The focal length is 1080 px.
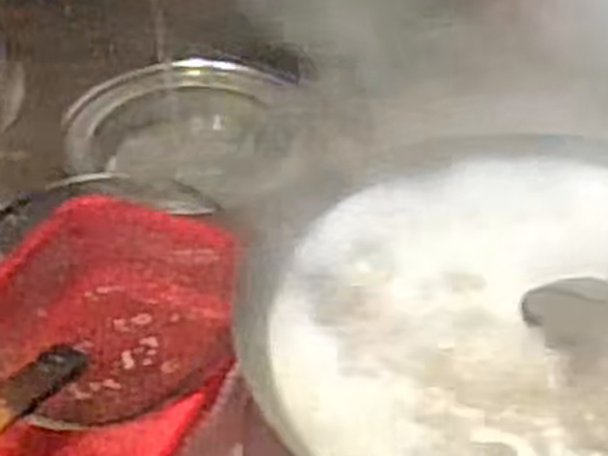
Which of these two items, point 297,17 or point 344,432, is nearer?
point 344,432

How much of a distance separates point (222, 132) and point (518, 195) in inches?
15.93

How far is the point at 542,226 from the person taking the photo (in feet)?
3.249

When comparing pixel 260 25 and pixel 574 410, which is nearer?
pixel 574 410

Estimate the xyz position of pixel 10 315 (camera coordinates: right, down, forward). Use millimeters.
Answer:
(-283, 85, 1018)

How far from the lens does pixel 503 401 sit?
0.839 meters

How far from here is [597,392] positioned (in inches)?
33.45

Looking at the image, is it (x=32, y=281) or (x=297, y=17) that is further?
(x=297, y=17)

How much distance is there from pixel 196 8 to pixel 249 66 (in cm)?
9.3

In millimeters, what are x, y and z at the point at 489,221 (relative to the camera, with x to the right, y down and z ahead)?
(164, -6, 996)

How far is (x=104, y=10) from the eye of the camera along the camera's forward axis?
2.021 meters

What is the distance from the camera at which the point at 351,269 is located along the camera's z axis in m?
0.943

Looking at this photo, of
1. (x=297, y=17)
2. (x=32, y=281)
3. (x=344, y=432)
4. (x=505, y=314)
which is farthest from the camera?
(x=297, y=17)

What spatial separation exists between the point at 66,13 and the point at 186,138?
87.0 centimetres

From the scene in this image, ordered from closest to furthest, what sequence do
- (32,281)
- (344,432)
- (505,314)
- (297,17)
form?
(344,432)
(505,314)
(32,281)
(297,17)

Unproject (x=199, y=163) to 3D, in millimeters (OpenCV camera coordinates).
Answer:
(-126, -76, 1282)

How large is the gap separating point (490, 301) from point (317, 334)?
0.150m

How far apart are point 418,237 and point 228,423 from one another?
0.246 m

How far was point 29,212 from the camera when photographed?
3.637ft

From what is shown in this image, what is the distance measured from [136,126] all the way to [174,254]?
0.236 m

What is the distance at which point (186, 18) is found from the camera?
4.183 ft

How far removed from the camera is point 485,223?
99.5 cm

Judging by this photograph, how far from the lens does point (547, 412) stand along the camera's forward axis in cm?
83.5
